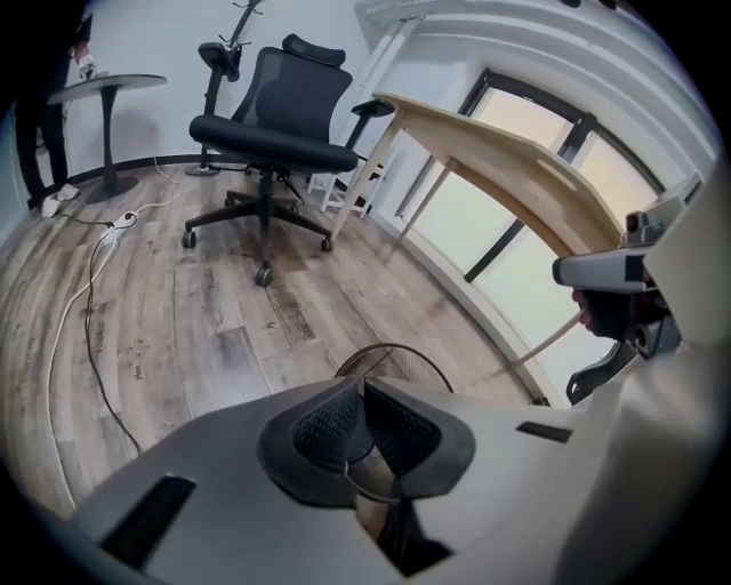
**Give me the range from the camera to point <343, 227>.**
Point <343, 227> sits about 115.0 centimetres away.

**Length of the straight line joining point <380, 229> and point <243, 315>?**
127.2 centimetres

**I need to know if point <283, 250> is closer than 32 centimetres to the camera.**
Nope.

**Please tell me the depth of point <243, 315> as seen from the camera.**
That's 46.0 centimetres.

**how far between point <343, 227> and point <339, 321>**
Around 77.9 centimetres.

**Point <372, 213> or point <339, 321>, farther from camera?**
Point <372, 213> sits farther back.

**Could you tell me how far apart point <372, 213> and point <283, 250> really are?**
It comes to 106.6 centimetres.

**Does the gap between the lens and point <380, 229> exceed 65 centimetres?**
Yep.

